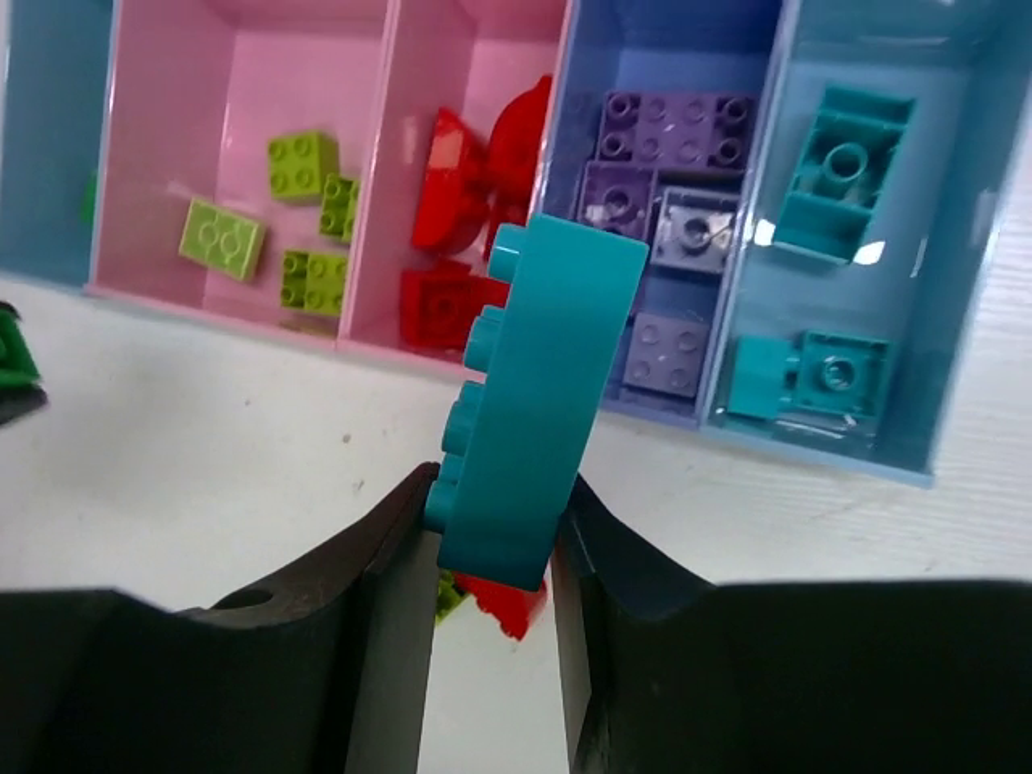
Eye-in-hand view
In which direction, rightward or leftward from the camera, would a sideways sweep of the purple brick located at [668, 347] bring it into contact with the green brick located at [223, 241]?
leftward
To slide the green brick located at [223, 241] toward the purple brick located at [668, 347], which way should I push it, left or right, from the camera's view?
right
